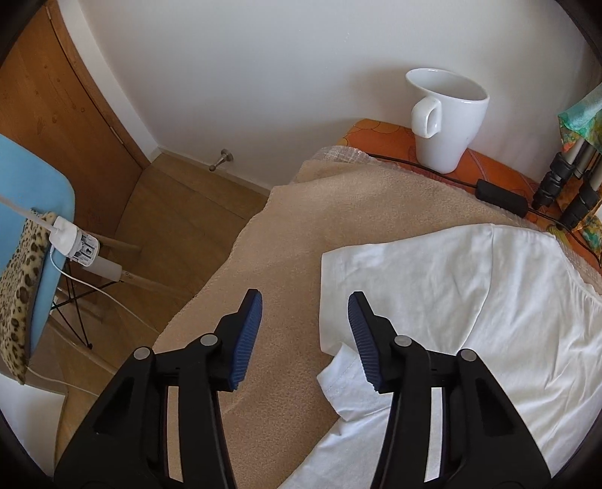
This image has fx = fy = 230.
> Between the spot at (x=286, y=365) and the spot at (x=368, y=241), which is further from where the shot was taken? Tell me briefly.
The spot at (x=368, y=241).
> The spot at (x=452, y=92) is how far from the camera? Answer in a sentence.
I'd estimate 16.9 centimeters.
> From this vantage point, how far off is the spot at (x=358, y=228)? Answer in a sentence.
It's about 19.4 centimeters away.
> What's the camera depth reading for the spot at (x=311, y=294)? Tell me briefly.
Roughly 17.3 centimeters.
> What distance is the spot at (x=360, y=290) from the camera at? Tell me briefly.
16.8 centimeters.
